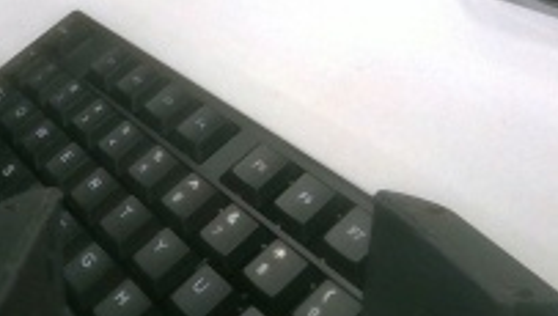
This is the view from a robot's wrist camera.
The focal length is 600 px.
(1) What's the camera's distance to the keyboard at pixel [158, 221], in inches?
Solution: That's 7.2in.
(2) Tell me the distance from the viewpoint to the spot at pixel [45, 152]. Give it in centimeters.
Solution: Looks like 20.9cm.
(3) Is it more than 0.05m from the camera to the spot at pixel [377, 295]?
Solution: Yes.
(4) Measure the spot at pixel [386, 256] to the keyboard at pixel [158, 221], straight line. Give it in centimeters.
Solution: About 10.1cm.
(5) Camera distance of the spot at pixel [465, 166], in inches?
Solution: Roughly 8.2in.
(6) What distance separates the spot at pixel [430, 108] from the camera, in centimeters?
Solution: Looks like 22.5cm.
